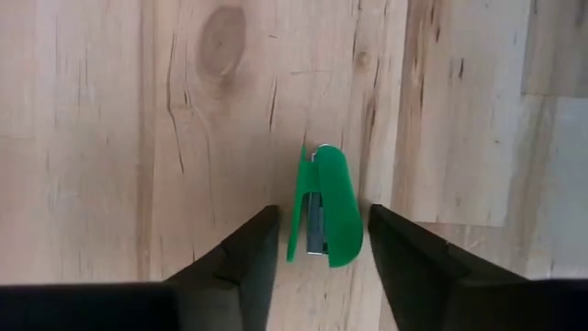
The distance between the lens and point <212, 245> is 11 cm.
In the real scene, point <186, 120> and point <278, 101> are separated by 3 cm, point to point.
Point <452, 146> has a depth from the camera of 10 cm.
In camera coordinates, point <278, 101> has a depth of 10 cm.
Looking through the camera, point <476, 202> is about 11 cm away.
